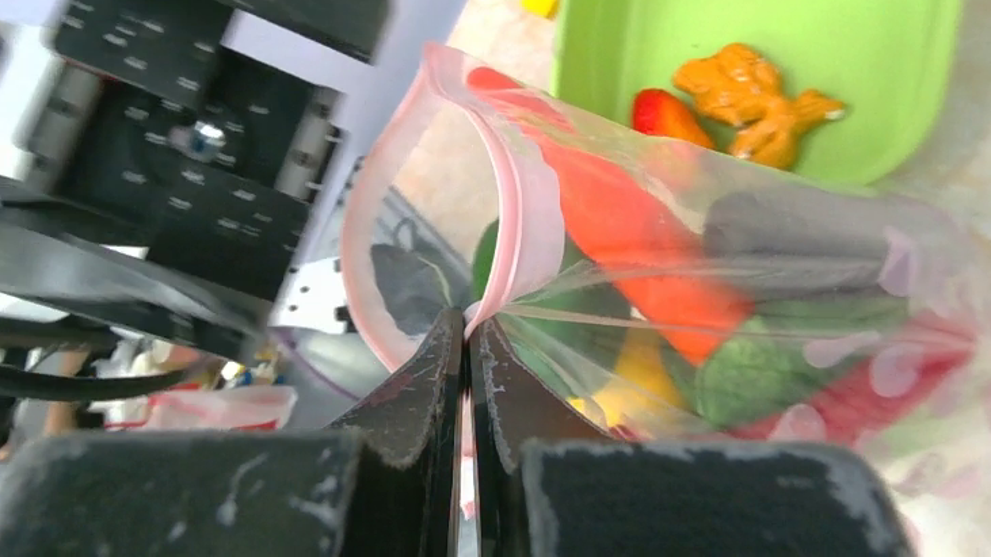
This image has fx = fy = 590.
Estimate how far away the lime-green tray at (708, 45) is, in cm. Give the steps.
True size ~ 28.4 cm
Endpoints: (557, 45), (953, 45)
Apparent size = 953 - 557 = 396 px
Depth = focal length * true size / apparent size = 590 * 28.4 / 396 = 42.3 cm
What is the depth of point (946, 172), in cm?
36.7
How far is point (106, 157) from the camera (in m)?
0.203
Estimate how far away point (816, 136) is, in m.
0.422
